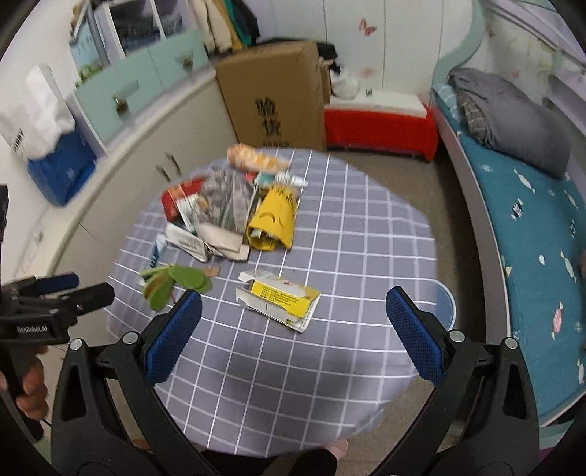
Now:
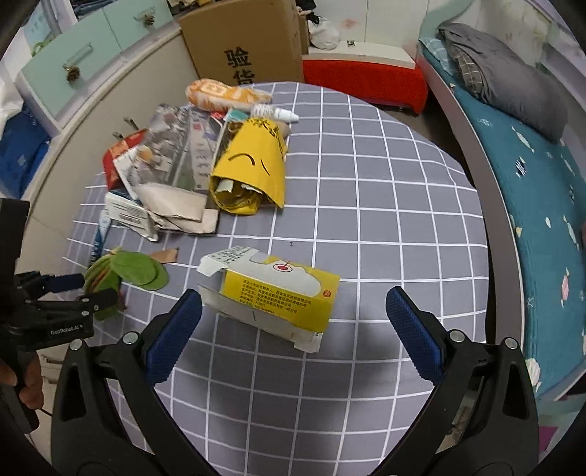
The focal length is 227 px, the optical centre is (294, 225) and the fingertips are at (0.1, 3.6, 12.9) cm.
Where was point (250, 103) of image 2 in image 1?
[274, 170]
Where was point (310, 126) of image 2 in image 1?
[315, 190]
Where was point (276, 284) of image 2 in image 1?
[281, 290]
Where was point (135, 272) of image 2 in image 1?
[188, 280]
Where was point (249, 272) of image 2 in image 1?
[267, 282]
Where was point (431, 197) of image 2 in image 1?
[393, 245]
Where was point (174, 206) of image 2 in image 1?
[222, 241]
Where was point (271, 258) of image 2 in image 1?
[280, 278]
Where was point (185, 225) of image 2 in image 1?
[227, 253]
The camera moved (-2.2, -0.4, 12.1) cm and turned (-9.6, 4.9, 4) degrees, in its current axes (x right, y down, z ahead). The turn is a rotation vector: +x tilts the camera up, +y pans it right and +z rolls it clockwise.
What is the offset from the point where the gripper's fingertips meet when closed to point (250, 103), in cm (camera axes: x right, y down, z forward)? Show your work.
Match in image 1: (274, 170)
Lens distortion: too large to triangulate
Estimated depth ≈ 27.1 cm
Right of the camera ≈ -5.9 cm
Down from the camera ≈ -16.6 cm
From the fingertips = (right, down, depth) - fingertips = (-5.9, -16.6, 27.1) - (0.1, 3.6, 12.9) = (-6.0, -20.2, 14.2) cm
Between the fingers? no
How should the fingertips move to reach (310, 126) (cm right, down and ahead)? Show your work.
Match in image 1: (315, 190)
Lens distortion: too large to triangulate
Estimated depth ≈ 25.9 cm
Right of the camera ≈ 2.0 cm
Down from the camera ≈ -12.1 cm
From the fingertips = (right, down, depth) - fingertips = (2.0, -12.1, 25.9) - (0.1, 3.6, 12.9) = (1.9, -15.7, 13.0) cm
Between the fingers? no
